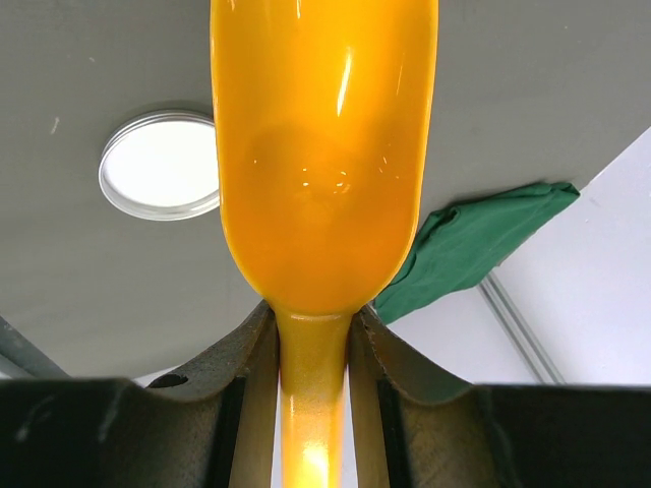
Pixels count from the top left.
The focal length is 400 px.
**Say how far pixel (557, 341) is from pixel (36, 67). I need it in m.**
0.769 m

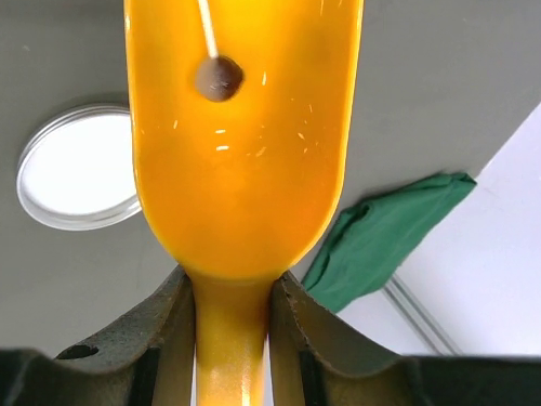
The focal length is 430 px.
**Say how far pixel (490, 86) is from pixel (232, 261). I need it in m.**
0.420 m

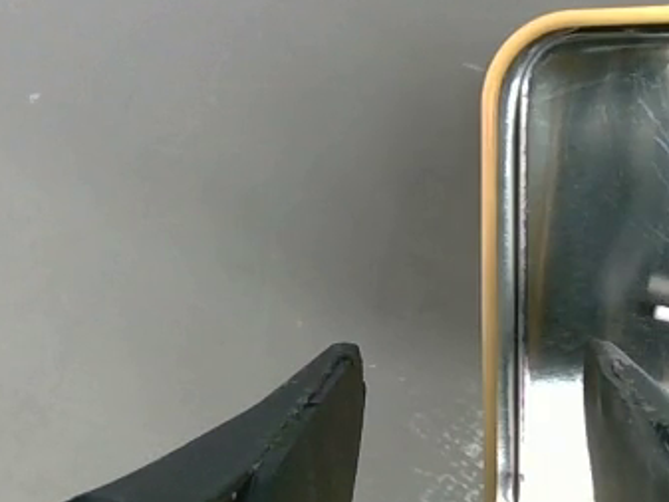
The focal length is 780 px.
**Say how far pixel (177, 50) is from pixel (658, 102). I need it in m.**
0.098 m

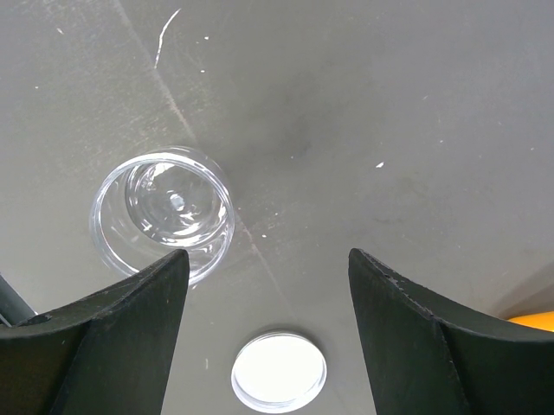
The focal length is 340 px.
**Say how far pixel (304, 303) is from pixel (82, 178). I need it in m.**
0.202 m

